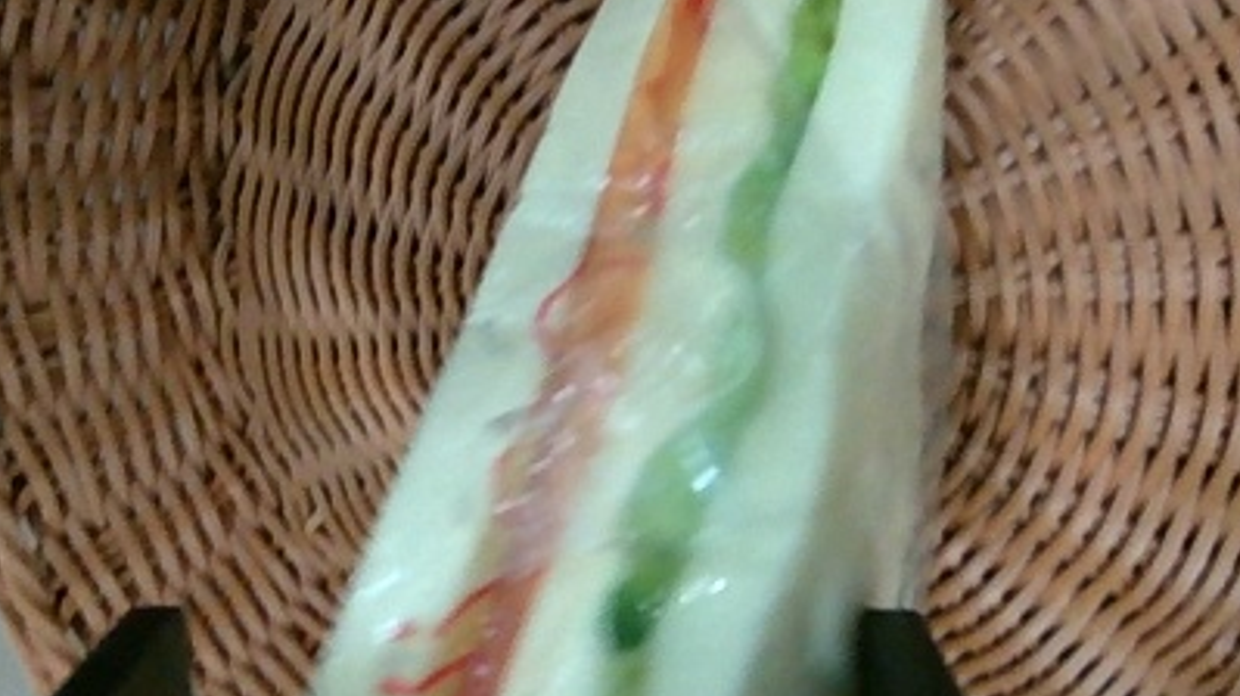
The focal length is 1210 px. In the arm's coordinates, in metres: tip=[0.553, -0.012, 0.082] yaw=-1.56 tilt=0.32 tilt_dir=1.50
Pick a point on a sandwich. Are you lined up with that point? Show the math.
Sandwich: at (666, 480)
Going straight down, the gripper lands at: (534, 632)
Error right in the picture ≈ 0.023 m
Error up in the picture ≈ 0.030 m
Picture right, in the arm's axes = (cos(yaw), sin(yaw)) = (cos(-1.56), sin(-1.56)) = (0.011, -1.000)
Picture up, in the arm's axes = (-sin(yaw), cos(yaw)) = (1.000, 0.011)
Move = error right · picture right + error up · picture up = 0.023 · (0.011, -1.000) + 0.030 · (1.000, 0.011) = (0.030, -0.023) m
New position = tip + move = (0.553, -0.012) + (0.030, -0.023) = (0.583, -0.035) m
Distance to move = √(0.030² + (-0.023)²) = 0.038 m
Lined up (within 0.02 m)? 0.038 ≥ 0.02, so no
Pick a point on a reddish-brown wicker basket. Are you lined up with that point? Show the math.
Reddish-brown wicker basket: at (1210, 107)
Going straight down, the gripper lands at: (534, 632)
Error right in the picture ≈ 0.089 m
Error up in the picture ≈ 0.069 m
Picture right, in the arm's axes = (cos(yaw), sin(yaw)) = (cos(-1.56), sin(-1.56)) = (0.011, -1.000)
Picture up, in the arm's axes = (-sin(yaw), cos(yaw)) = (1.000, 0.011)
Move = error right · picture right + error up · picture up = 0.089 · (0.011, -1.000) + 0.069 · (1.000, 0.011) = (0.070, -0.088) m
New position = tip + move = (0.553, -0.012) + (0.070, -0.088) = (0.623, -0.100) m
Distance to move = √(0.070² + (-0.088)²) = 0.112 m
Lined up (within 0.02 m)? 0.112 ≥ 0.02, so no
